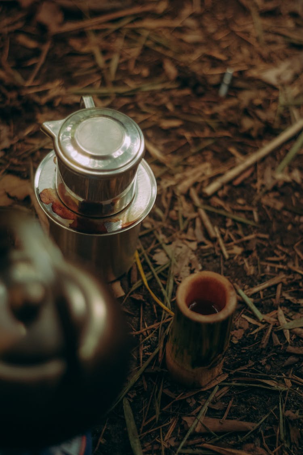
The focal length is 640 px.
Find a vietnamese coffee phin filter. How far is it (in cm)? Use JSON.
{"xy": [95, 186], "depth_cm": 46.3}
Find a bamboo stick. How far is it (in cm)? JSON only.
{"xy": [203, 214], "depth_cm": 60.5}
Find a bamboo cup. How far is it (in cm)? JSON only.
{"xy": [200, 328], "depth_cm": 44.7}
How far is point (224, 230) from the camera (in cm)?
60.0
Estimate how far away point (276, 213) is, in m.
0.617
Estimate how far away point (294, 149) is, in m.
0.662
